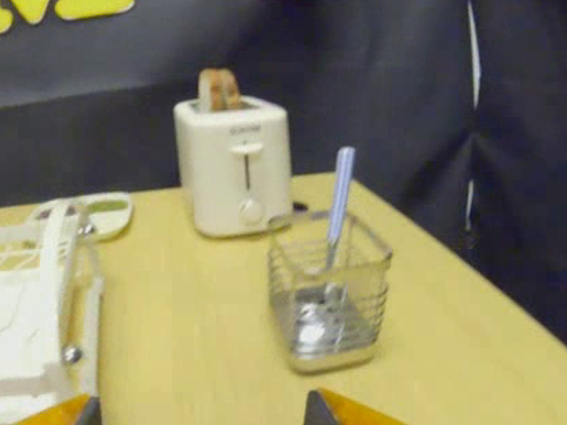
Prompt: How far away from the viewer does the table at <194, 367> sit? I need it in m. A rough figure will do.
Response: ~0.33 m.

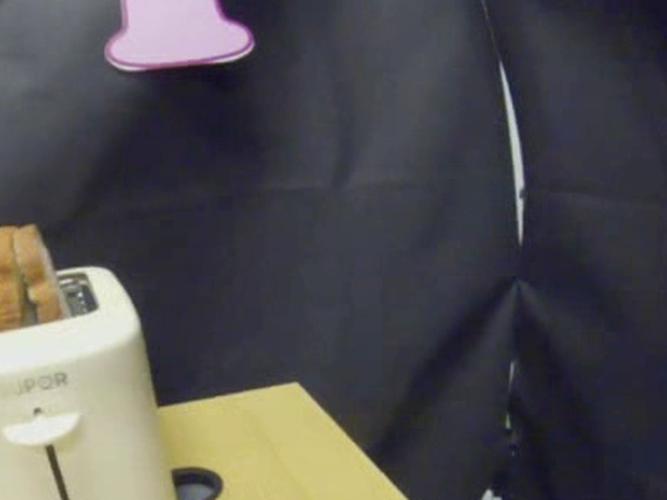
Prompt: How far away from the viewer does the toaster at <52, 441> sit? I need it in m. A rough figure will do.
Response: ~0.24 m.

